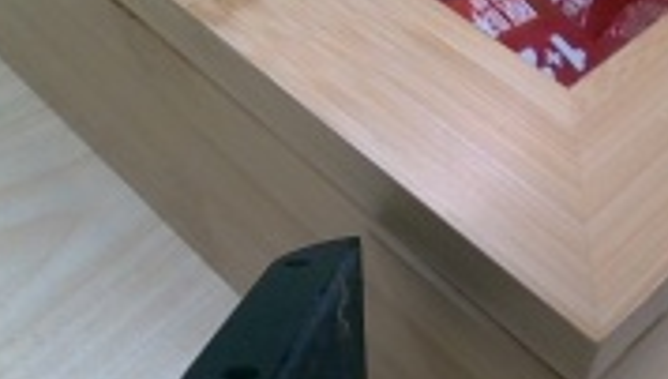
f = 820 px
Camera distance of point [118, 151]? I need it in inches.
Approx. 7.5 inches.
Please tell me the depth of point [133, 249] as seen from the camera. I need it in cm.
Approx. 19.3 centimeters.
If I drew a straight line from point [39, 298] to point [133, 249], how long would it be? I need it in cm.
Approx. 2.1 centimeters.
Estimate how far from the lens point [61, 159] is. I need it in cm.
Approx. 21.2 centimeters.
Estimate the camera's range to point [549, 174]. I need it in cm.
Approx. 8.9 centimeters.
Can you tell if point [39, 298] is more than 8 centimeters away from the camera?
Yes.
